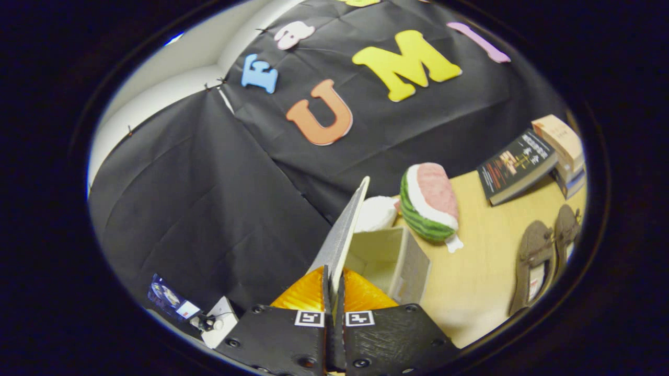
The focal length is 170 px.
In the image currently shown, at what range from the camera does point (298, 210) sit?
1.019 meters

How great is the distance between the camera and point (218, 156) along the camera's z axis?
779 millimetres

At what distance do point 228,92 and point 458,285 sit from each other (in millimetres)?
1550

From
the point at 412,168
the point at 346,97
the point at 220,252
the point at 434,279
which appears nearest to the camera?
the point at 434,279

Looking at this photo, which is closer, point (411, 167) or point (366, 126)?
point (411, 167)

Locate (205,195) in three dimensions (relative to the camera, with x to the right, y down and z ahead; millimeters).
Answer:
(-754, 32, 720)

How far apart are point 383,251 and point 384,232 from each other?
0.315ft

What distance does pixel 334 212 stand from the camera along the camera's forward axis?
1.063 meters

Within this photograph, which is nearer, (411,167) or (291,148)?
(411,167)

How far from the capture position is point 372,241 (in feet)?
1.164

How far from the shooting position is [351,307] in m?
0.077

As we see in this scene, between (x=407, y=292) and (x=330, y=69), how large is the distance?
90.7 cm

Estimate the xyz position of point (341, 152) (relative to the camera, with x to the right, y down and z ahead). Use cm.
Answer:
(1.0, -21.0, 79.8)

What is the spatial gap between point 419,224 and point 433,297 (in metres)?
0.212

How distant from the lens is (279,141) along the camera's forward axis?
88.8 cm

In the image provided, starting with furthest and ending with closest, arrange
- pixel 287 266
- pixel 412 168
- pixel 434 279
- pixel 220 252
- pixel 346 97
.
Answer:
pixel 287 266 > pixel 220 252 > pixel 346 97 > pixel 412 168 > pixel 434 279

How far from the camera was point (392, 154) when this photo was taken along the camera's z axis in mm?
698

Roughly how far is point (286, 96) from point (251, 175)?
0.552 meters

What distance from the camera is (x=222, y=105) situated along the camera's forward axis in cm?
78.7

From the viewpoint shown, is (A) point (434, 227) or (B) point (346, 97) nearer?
(A) point (434, 227)

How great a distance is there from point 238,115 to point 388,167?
0.993 m

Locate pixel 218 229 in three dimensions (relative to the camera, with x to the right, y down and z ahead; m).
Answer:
(-0.678, 0.251, 0.741)

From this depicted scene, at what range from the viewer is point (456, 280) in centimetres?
23.9
